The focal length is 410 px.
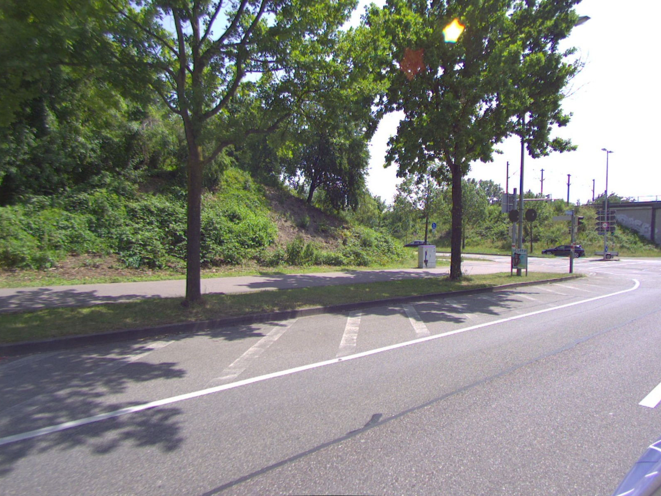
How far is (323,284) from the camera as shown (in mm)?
12903

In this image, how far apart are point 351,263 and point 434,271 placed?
410 centimetres

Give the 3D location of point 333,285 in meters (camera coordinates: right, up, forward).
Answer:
(0.09, -1.11, 12.76)

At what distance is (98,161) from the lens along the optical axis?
18.3 m

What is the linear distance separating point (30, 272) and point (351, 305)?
8989 millimetres

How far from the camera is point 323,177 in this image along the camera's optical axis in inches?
1072

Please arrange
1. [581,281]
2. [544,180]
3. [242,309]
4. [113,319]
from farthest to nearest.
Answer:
[544,180]
[581,281]
[242,309]
[113,319]

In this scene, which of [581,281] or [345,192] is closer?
[581,281]

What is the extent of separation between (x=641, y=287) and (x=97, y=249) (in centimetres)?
1867

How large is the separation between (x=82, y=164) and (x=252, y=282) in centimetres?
1206

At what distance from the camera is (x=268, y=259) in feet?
56.4

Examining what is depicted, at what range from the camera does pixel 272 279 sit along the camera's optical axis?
44.1ft

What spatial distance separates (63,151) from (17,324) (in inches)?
543

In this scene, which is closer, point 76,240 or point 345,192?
point 76,240

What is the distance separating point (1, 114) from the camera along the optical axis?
6617 mm

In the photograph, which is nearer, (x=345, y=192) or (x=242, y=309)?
(x=242, y=309)

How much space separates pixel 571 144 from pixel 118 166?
18.3 meters

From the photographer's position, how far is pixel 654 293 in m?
12.7

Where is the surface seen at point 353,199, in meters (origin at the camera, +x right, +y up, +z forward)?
(1.45, 2.93, 25.67)

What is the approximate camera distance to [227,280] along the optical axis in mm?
12973

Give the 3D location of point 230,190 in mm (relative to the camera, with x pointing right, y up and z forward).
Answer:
(-5322, 2965, 21863)

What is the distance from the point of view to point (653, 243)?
172 feet

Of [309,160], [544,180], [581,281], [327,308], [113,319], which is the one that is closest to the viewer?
[113,319]
